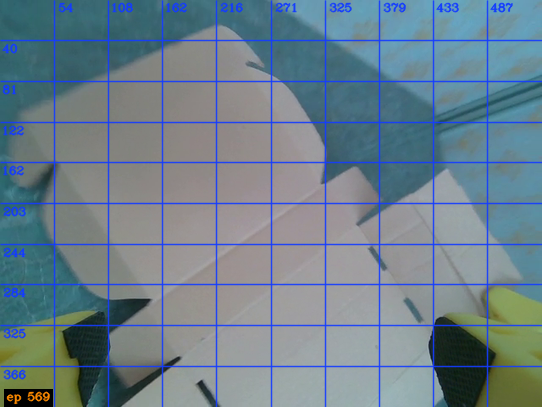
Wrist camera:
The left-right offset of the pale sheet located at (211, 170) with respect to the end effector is 1.5 in left.
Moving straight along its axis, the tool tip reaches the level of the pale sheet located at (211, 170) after 5.4 in.
